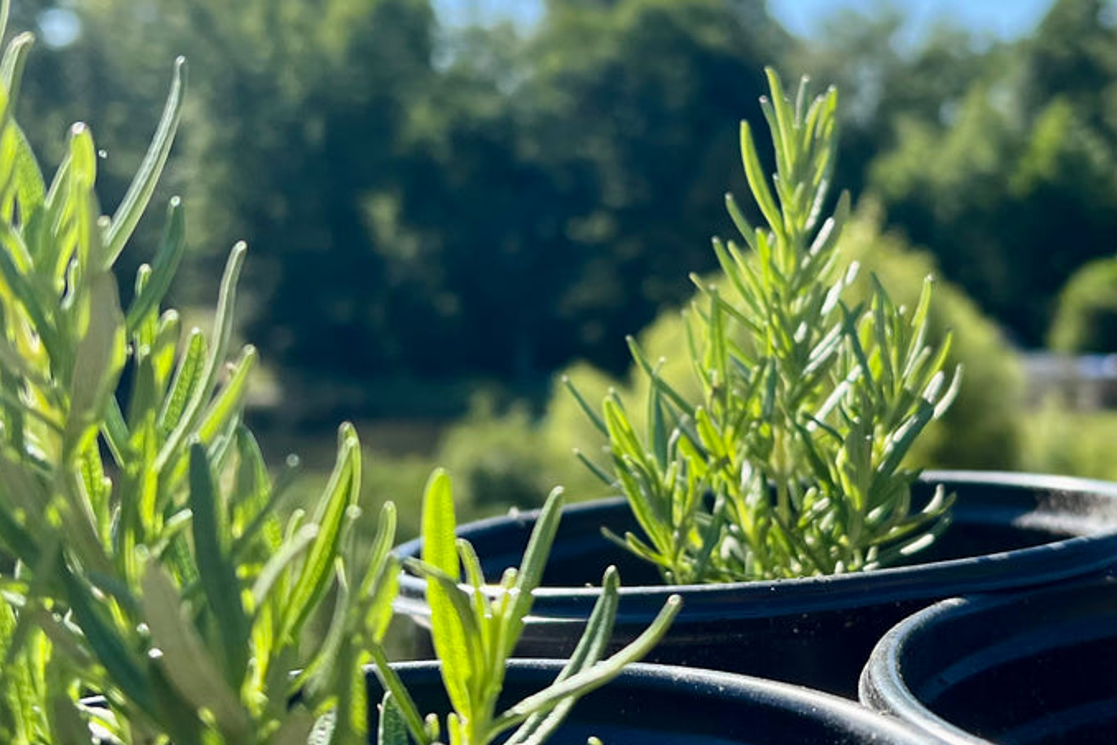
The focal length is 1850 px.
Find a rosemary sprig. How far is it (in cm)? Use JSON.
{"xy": [783, 393], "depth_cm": 45.0}
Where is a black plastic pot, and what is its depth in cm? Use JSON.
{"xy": [816, 609], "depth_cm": 36.6}
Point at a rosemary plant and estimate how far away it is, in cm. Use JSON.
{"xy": [84, 650], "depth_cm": 23.0}
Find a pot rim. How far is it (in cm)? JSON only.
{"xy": [859, 585], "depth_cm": 36.9}
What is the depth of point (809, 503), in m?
0.451
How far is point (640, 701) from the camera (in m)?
0.303
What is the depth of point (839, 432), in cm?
43.9
